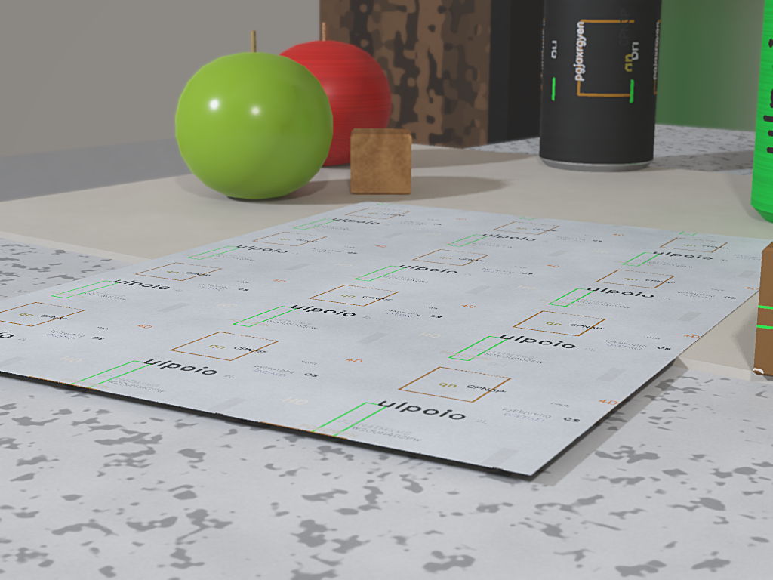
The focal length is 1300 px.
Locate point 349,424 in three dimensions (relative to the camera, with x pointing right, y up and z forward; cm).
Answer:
(-0.9, -3.2, 30.5)

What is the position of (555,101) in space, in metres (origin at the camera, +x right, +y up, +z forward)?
(0.096, 0.106, 0.735)

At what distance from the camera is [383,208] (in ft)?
1.986

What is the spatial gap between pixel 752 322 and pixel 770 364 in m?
0.060

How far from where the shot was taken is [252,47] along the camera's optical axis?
61.9cm

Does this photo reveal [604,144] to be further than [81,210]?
Yes

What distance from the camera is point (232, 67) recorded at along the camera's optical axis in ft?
1.971

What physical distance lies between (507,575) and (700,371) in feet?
0.477

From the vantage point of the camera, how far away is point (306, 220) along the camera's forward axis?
1.878ft

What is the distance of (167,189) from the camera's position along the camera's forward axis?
659mm

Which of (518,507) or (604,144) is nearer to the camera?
(518,507)

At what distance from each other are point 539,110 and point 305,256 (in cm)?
169.5

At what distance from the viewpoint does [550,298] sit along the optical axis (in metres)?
0.432

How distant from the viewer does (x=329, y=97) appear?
0.710m

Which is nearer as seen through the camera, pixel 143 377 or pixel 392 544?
pixel 392 544

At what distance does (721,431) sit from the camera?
0.312m

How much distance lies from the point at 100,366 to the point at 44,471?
0.230 feet

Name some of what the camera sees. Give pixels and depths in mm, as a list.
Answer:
- block (380, 161): 643 mm
